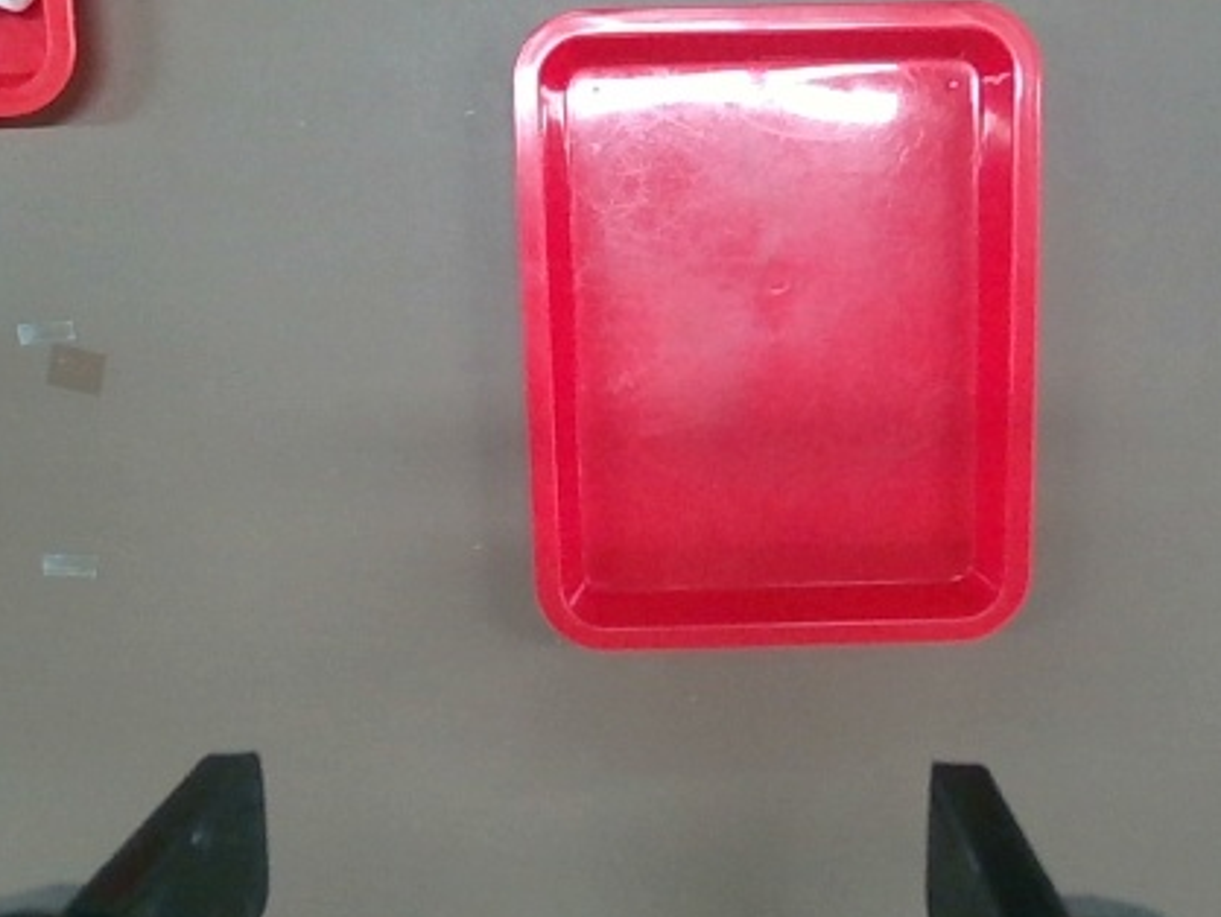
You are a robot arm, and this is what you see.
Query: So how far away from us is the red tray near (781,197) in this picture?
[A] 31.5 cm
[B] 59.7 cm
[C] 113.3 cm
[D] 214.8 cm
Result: [B]
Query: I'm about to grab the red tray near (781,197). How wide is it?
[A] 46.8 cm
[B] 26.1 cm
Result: [B]
